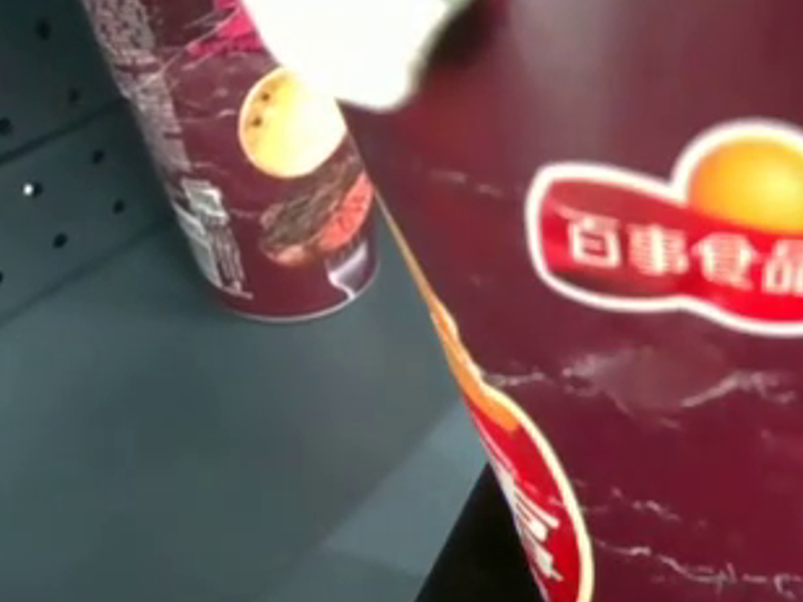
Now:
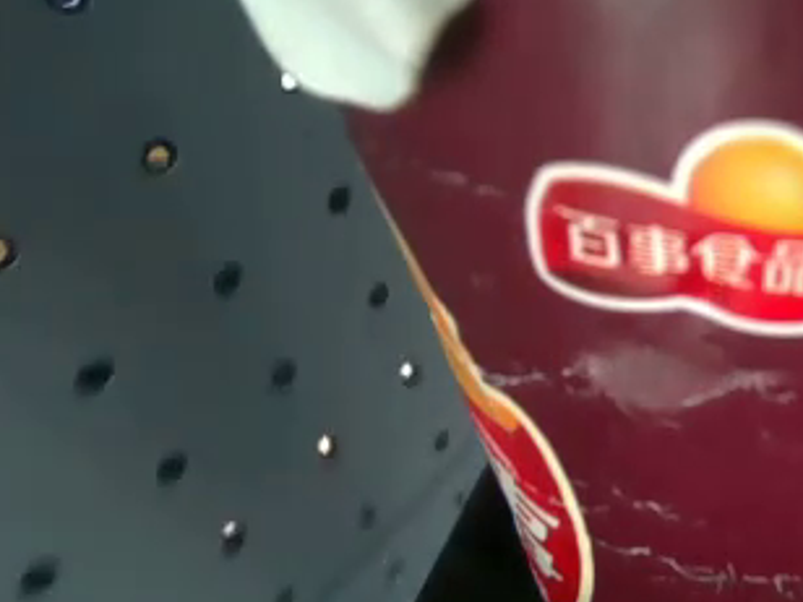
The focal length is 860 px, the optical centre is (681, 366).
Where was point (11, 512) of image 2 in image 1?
out of view
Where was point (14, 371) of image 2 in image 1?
out of view
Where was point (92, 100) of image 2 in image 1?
out of view
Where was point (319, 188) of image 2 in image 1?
out of view
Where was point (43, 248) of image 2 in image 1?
out of view
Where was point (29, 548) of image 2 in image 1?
out of view
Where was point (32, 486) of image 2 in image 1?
out of view
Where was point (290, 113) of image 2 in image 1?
out of view
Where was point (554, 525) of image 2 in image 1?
on the gripper
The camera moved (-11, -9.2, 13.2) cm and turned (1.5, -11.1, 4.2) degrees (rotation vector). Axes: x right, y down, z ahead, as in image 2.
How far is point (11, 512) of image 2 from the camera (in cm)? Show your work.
Same point in image 1: out of view, so can't triangulate
Depth by eye ~ 11.2 cm
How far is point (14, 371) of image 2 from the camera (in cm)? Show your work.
Same point in image 1: out of view, so can't triangulate
Depth by eye ~ 10.6 cm
